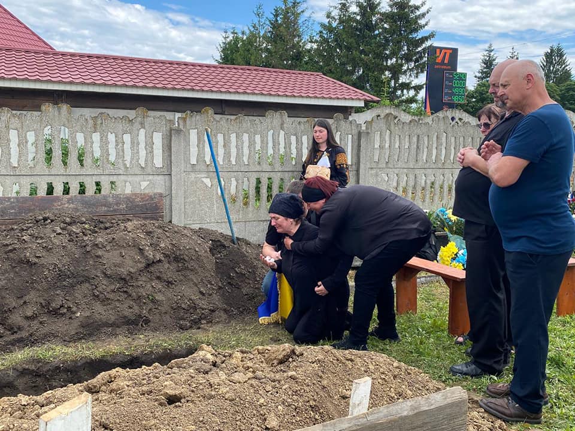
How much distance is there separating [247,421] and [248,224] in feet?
14.8

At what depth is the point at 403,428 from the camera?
204 cm

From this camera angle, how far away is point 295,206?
4281mm

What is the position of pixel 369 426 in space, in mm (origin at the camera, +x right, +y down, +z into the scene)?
(300, 776, 1945)

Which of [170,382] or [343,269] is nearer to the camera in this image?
[170,382]

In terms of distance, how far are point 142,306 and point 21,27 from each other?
1556 centimetres

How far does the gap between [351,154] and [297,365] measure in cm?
494

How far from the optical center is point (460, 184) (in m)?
3.63

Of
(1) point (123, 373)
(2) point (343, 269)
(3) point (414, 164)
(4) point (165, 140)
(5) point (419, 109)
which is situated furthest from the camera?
(5) point (419, 109)

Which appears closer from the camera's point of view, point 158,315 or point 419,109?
point 158,315

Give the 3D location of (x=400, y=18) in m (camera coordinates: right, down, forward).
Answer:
(7.45, -13.02, 34.91)

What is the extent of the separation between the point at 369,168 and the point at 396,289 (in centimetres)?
285

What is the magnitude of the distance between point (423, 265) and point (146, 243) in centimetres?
256

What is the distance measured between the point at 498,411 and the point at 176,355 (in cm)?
232

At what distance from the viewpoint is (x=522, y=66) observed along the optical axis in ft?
9.07

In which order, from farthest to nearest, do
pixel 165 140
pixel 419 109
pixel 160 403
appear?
pixel 419 109, pixel 165 140, pixel 160 403

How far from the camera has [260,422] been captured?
7.79 feet

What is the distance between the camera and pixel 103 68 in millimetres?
13562

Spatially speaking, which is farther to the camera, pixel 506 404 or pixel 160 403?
pixel 506 404

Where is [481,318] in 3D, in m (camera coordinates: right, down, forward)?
(1.30, 0.69, 3.54)

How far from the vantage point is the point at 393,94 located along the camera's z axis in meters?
34.4

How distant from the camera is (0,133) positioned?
219 inches

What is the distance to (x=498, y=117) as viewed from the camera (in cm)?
398
